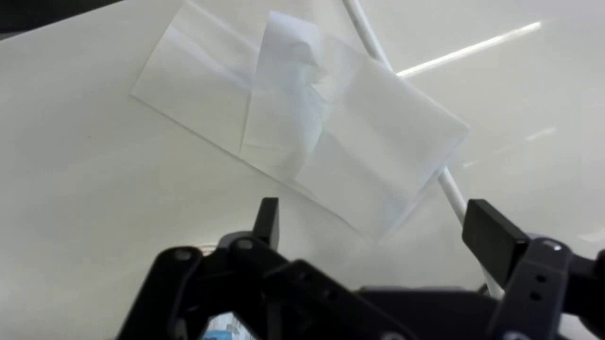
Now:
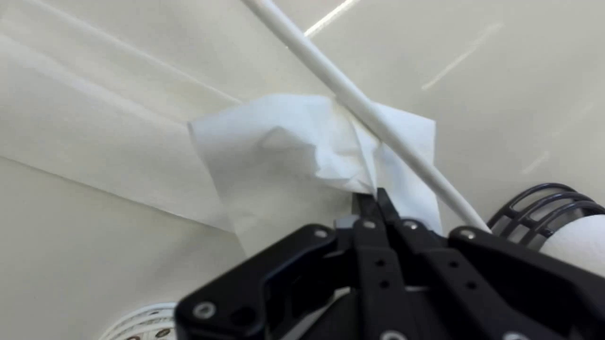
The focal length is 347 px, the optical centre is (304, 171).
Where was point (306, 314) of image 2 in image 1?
on the gripper
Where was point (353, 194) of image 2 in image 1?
moved
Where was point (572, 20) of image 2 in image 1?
out of view
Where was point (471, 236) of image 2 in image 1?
on the gripper
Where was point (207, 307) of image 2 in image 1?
on the gripper
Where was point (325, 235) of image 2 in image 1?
on the gripper
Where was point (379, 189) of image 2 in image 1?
moved
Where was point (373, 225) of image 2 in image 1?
on the gripper
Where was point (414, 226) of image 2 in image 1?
on the gripper
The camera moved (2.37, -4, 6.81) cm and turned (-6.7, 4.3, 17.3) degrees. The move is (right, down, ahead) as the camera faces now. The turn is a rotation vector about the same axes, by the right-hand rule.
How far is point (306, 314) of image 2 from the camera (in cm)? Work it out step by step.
Same point in image 1: it moves with the camera, so can't triangulate
Depth by eye ≈ 11.5 cm
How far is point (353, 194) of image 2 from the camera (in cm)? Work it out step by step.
Same point in image 1: it moved, so can't triangulate
Depth by eye ≈ 16.2 cm
